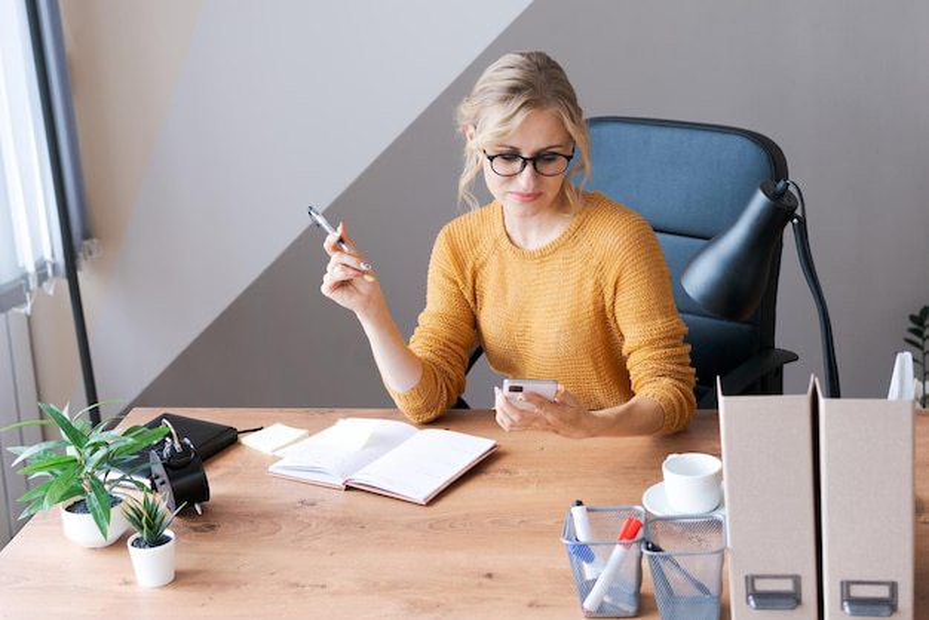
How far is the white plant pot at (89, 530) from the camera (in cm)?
156.0
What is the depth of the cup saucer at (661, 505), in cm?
157.5
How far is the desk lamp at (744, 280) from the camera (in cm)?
149.1
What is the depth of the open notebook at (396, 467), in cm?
177.8
